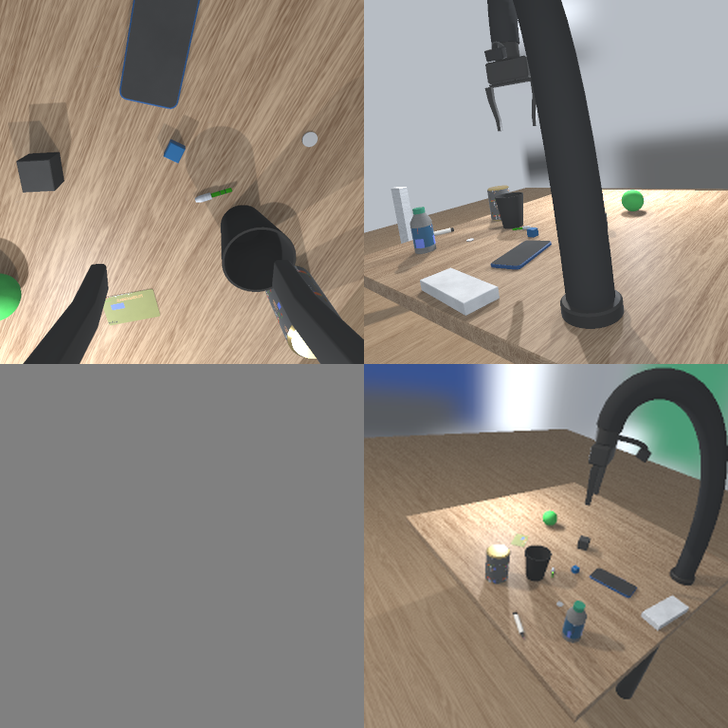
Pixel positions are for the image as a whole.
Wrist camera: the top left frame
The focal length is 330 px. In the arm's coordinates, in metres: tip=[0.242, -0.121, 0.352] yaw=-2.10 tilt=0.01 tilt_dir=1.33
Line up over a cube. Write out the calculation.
Cube: pixel (174, 151)
Spot straight below the gripper: (178, 154)
Offset right in the image ≈ -0.004 m
Offset up in the image ≈ 0.005 m
Image right, in the arm's axes = (cos(yaw), sin(yaw)) = (cos(-2.10), sin(-2.10)) = (-0.505, -0.863)
Image up, in the arm's axes = (-sin(yaw), cos(yaw)) = (0.863, -0.505)
Move = offset right × image right + offset up × image up = -0.004 × (-0.505, -0.863) + 0.005 × (0.863, -0.505) = (0.006, 0.001) m
Goal = tip + move = (0.242, -0.121) + (0.006, 0.001) = (0.248, -0.120) m
Length of the move = √(0.006² + 0.001²) = 0.006 m
Lined up already (within 0.02 m)? 0.006 < 0.02, so yes
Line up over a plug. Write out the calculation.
Plug: pixel (212, 195)
Spot straight below the gripper: (178, 154)
Offset right in the image ≈ 0.047 m
Offset up in the image ≈ -0.063 m
Image right, in the arm's axes = (cos(yaw), sin(yaw)) = (cos(-2.10), sin(-2.10)) = (-0.505, -0.863)
Image up, in the arm's axes = (-sin(yaw), cos(yaw)) = (0.863, -0.505)
Move = offset right × image right + offset up × image up = 0.047 × (-0.505, -0.863) + (-0.063) × (0.863, -0.505) = (-0.078, -0.009) m
Goal = tip + move = (0.242, -0.121) + (-0.078, -0.009) = (0.164, -0.130) m
Length of the move = √((-0.078)² + (-0.009)²) = 0.079 m
Lined up already (within 0.02 m)? 0.079 ≥ 0.02, so no
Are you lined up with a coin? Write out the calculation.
Coin: pixel (309, 139)
Spot straight below the gripper: (178, 154)
Offset right in the image ≈ 0.176 m
Offset up in the image ≈ 0.012 m
Image right, in the arm's axes = (cos(yaw), sin(yaw)) = (cos(-2.10), sin(-2.10)) = (-0.505, -0.863)
Image up, in the arm's axes = (-sin(yaw), cos(yaw)) = (0.863, -0.505)
Move = offset right × image right + offset up × image up = 0.176 × (-0.505, -0.863) + 0.012 × (0.863, -0.505) = (-0.079, -0.158) m
Goal = tip + move = (0.242, -0.121) + (-0.079, -0.158) = (0.163, -0.279) m
Length of the move = √((-0.079)² + (-0.158)²) = 0.177 m
Lined up (within 0.02 m)? 0.177 ≥ 0.02, so no
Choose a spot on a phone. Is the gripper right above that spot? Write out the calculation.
Phone: pixel (158, 51)
Spot straight below the gripper: (178, 154)
Offset right in the image ≈ -0.023 m
Offset up in the image ≈ 0.126 m
Image right, in the arm's axes = (cos(yaw), sin(yaw)) = (cos(-2.10), sin(-2.10)) = (-0.505, -0.863)
Image up, in the arm's axes = (-sin(yaw), cos(yaw)) = (0.863, -0.505)
Move = offset right × image right + offset up × image up = -0.023 × (-0.505, -0.863) + 0.126 × (0.863, -0.505) = (0.120, -0.044) m
Goal = tip + move = (0.242, -0.121) + (0.120, -0.044) = (0.362, -0.165) m
Length of the move = √(0.120² + (-0.044)²) = 0.128 m
Lined up (within 0.02 m)? 0.128 ≥ 0.02, so no
